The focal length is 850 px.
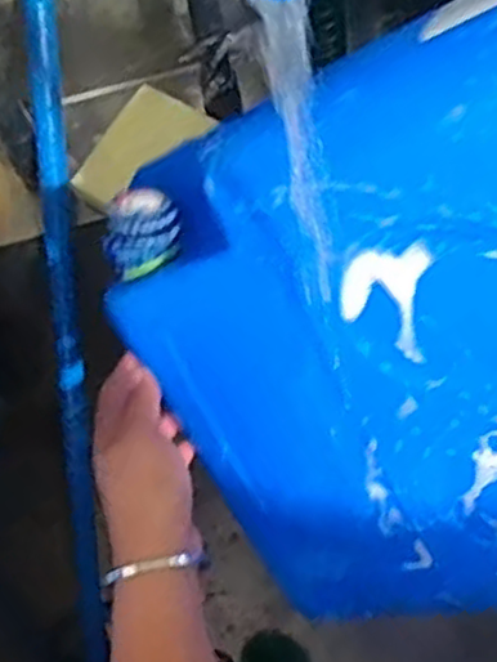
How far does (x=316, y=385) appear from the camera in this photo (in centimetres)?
45.2

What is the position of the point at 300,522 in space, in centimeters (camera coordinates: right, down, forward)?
(3.3, 11.9, 51.5)

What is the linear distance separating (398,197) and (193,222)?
16.1cm

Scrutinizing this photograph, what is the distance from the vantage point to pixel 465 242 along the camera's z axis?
0.380 m

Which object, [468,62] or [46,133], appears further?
[46,133]

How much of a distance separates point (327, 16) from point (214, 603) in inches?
22.82

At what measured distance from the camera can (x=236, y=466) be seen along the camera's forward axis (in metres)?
0.520

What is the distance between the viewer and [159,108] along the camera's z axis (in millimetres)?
666

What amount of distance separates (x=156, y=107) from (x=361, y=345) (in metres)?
0.318

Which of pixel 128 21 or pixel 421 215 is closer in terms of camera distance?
pixel 421 215

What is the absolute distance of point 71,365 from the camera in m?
0.686

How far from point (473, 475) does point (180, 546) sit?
15.6 cm

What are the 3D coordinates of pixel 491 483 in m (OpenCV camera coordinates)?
(0.128, 0.081, 0.433)

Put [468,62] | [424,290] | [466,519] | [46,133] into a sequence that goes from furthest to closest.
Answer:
[46,133] > [466,519] > [424,290] > [468,62]

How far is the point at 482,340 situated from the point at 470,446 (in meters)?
0.064

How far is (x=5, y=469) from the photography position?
2.753 feet

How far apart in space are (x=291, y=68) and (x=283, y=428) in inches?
8.36

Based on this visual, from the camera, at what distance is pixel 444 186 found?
1.216 feet

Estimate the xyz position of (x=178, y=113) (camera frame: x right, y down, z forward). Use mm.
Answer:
(-50, -157, 664)

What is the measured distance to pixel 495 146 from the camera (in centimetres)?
35.4

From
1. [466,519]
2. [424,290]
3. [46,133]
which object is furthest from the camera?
[46,133]

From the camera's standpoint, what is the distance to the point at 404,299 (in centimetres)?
40.8
